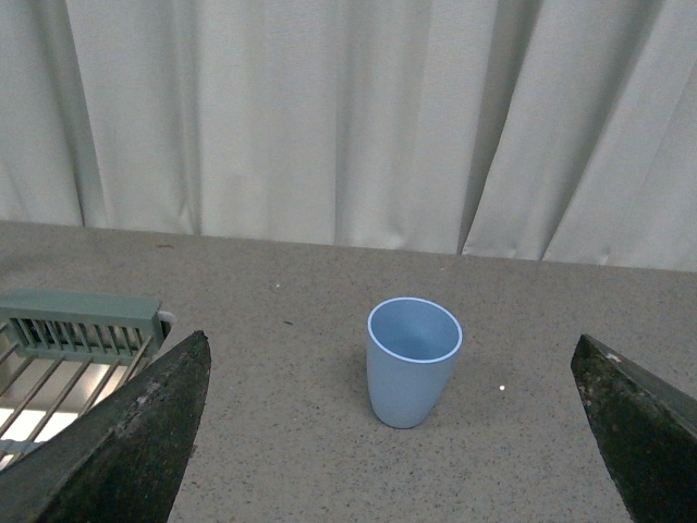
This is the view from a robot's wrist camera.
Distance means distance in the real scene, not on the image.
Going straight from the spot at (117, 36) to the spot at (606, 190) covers 25.3 inches.
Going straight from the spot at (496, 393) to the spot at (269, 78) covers 17.4 inches.
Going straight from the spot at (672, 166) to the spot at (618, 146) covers 3.6 inches.
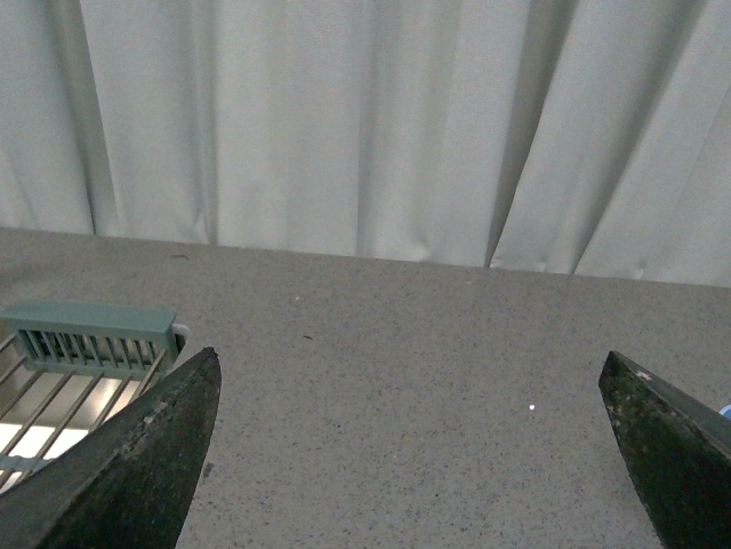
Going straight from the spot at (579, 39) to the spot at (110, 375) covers 24.7 inches.
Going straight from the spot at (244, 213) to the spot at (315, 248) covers 4.3 inches.
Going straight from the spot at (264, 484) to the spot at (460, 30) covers 18.9 inches.
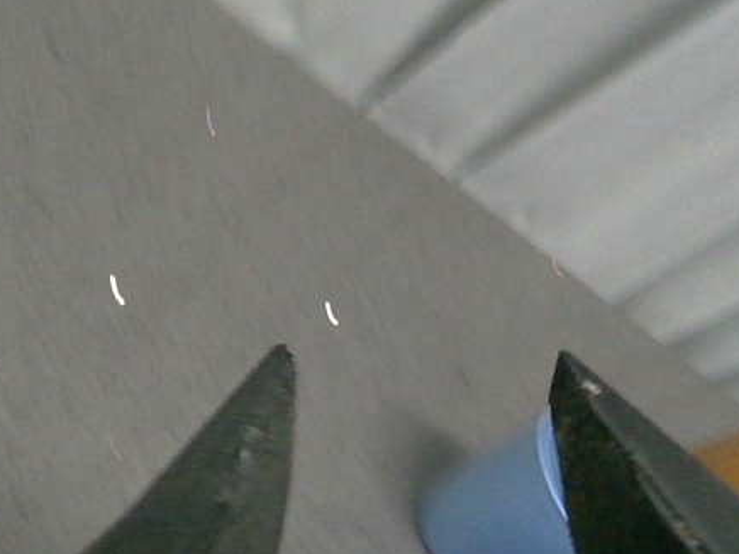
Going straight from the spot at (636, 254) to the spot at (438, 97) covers 11.6 inches.
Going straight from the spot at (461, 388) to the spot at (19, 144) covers 13.5 inches.
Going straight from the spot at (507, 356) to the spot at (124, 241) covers 13.5 inches.
